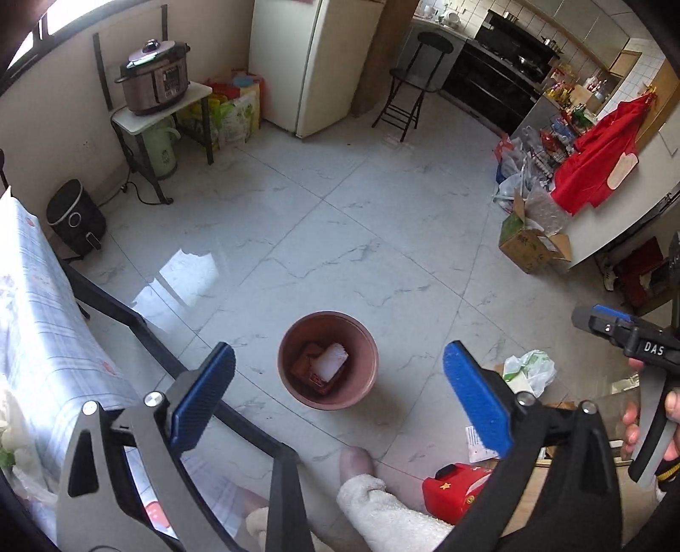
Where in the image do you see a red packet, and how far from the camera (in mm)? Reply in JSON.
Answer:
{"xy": [307, 369], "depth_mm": 800}

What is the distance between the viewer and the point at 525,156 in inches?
61.13

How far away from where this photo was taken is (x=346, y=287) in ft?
3.33

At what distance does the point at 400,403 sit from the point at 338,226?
2.524 feet

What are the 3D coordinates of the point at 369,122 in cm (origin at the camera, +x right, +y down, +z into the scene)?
(19.7, -101.8, 156.5)

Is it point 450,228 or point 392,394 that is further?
point 450,228

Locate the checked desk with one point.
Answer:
[38,322]

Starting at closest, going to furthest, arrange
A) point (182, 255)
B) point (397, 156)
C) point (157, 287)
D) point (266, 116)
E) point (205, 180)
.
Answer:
point (157, 287), point (182, 255), point (205, 180), point (266, 116), point (397, 156)

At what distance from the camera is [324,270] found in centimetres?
102.6

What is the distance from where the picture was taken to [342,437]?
2.522 feet

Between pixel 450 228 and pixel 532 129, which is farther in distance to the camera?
pixel 532 129

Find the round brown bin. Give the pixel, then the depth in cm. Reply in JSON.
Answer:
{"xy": [327, 360], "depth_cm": 77.5}

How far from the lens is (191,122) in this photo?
40.48 inches

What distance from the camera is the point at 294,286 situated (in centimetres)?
96.9

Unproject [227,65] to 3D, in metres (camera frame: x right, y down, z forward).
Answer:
(-0.654, -1.195, 1.044)

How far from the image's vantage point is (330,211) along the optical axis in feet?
3.80

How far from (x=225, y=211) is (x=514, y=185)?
169.5cm

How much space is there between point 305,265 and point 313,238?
0.426 ft

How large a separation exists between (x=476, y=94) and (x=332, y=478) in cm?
320.9

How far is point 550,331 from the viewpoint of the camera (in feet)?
3.90
